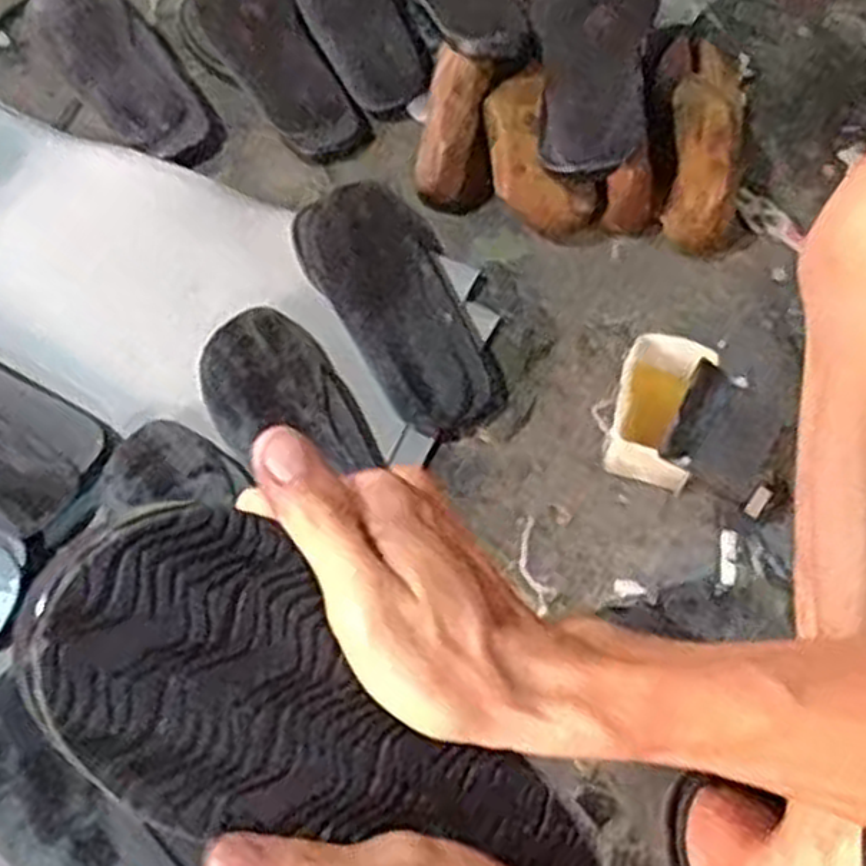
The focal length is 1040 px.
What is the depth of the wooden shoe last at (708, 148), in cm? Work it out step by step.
Edge pixels: (708, 41), (699, 257)
Physical size ≈ 18.8 cm
Apparent size = √((708 − 699)² + (257 − 41)²) = 216 px
Depth = focal length × physical size ÷ apparent size = 1040 × 18.8 ÷ 216 = 90.5 cm
